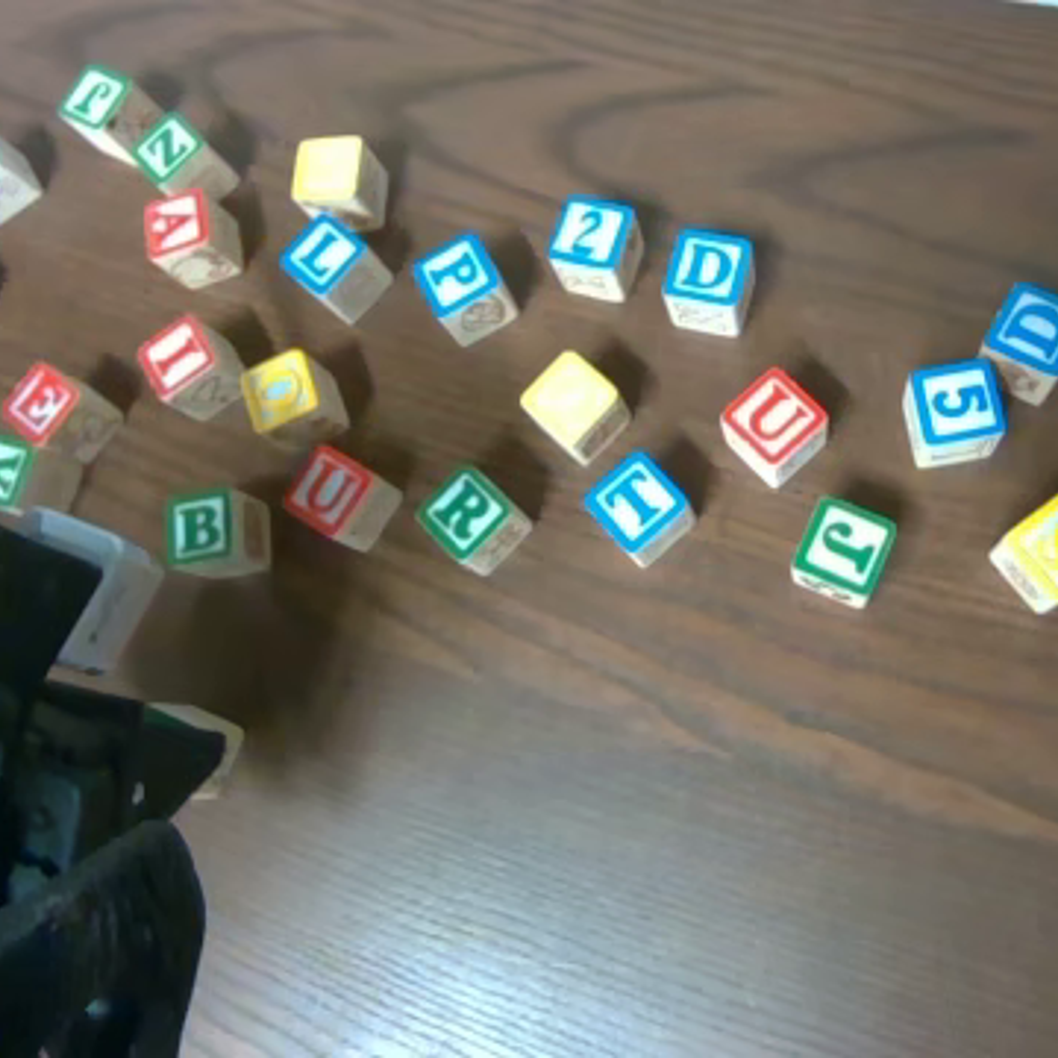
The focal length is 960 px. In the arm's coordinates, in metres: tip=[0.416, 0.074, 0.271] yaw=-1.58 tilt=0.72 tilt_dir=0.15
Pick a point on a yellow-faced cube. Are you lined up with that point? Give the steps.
Yellow-faced cube: at (1056, 548)
Spot straight below the gripper: (760, 821)
Offset right in the picture ≈ 0.108 m
Offset up in the picture ≈ 0.092 m
Picture right, in the arm's axes = (cos(yaw), sin(yaw)) = (cos(-1.58), sin(-1.58)) = (-0.009, -1.000)
Picture up, in the arm's axes = (-sin(yaw), cos(yaw)) = (1.000, -0.009)
Move = offset right * picture right + offset up * picture up = 0.108 * (-0.009, -1.000) + 0.092 * (1.000, -0.009) = (0.091, -0.109) m
Target = tip + move = (0.416, 0.074) + (0.091, -0.109) = (0.507, -0.035) m
Distance to move = sqrt(0.091^2 + (-0.109)^2) = 0.142 m
Lined up (within 0.02 m)? 0.142 >= 0.02, so no
